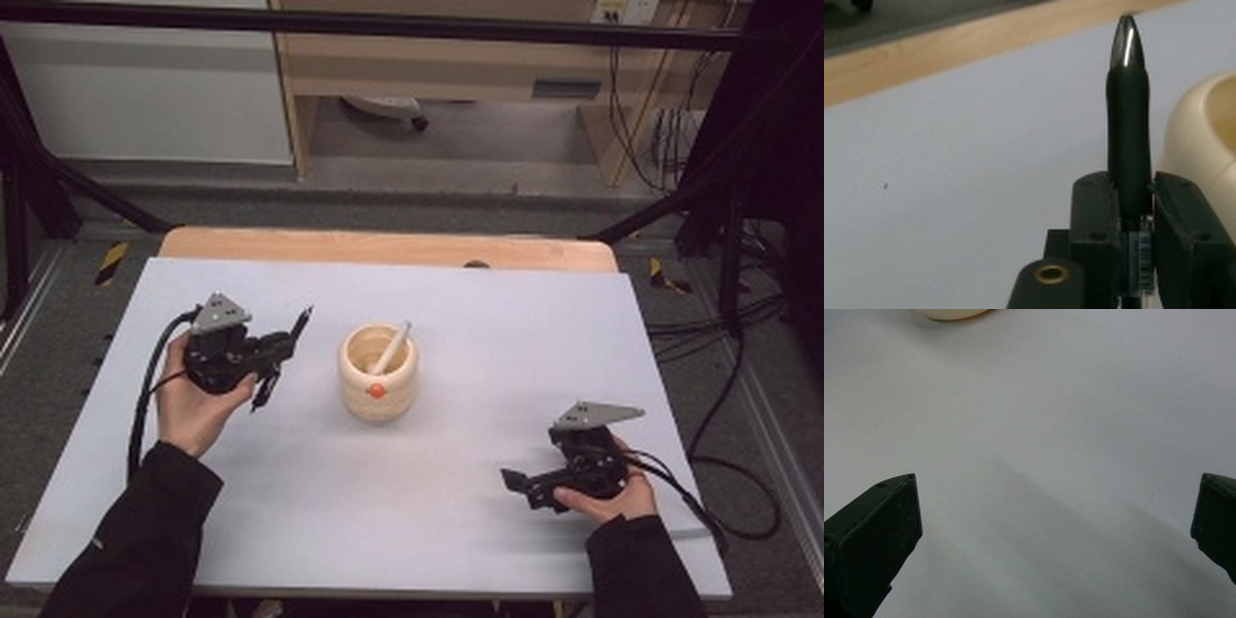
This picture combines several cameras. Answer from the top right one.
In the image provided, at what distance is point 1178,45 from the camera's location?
0.393 metres

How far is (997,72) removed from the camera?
1.181 ft

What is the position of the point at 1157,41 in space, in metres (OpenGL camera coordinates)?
(0.122, 0.108, -0.398)

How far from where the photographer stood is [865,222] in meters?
0.258

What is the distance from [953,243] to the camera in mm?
246

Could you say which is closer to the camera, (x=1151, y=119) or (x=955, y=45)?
(x=1151, y=119)

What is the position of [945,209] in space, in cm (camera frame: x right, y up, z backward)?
(-5.0, -3.3, -26.3)

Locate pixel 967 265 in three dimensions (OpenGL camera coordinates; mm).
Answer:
(-34, -61, -235)

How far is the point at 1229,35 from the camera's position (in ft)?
1.334

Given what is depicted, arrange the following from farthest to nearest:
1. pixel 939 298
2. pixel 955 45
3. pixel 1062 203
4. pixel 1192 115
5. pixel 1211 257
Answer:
pixel 955 45 > pixel 1062 203 > pixel 939 298 > pixel 1192 115 > pixel 1211 257

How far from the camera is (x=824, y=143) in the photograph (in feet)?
1.003

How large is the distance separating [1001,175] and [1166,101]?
5.91 inches

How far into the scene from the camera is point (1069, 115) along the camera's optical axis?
0.322 m

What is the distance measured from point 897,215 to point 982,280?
0.070 m

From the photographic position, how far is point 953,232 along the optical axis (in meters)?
0.251

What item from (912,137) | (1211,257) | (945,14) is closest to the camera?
(1211,257)

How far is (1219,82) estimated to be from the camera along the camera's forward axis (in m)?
0.187

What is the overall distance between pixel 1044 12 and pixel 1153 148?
0.788 ft

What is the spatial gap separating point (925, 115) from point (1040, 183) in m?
0.107

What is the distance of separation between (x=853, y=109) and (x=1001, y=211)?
0.146m

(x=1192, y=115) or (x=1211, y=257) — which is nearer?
(x=1211, y=257)

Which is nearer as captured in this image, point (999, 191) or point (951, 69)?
point (999, 191)

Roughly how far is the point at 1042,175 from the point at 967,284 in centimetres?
8.8
